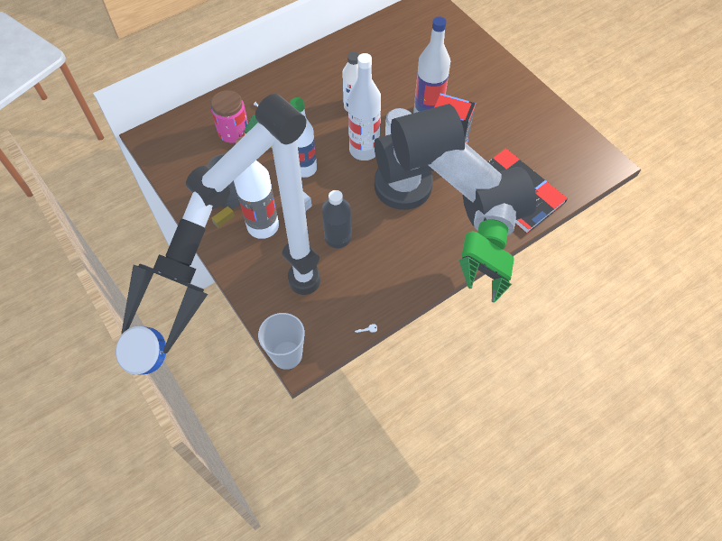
[request] distance camera the bottle seen at (x=432, y=68)
Tell me briefly.
[reply] 1.55 m, roughly.
[request] The can seen at (x=140, y=350) vs the cup seen at (x=282, y=339), which is nearer the lens? Answer in a sentence.
[reply] The can is closest.
[request] How far away does pixel (x=515, y=201) sit from the point where this was shot? Tell me briefly.
[reply] About 1.34 m.
[request] From this vantage point, how far off is pixel (x=83, y=22)? Tell me briefly.
[reply] 3.21 m, roughly.
[request] Can you tell me which is farther away, pixel (x=48, y=155) or pixel (x=504, y=165)? Answer in a sentence.
[reply] Pixel (x=48, y=155) is farther.
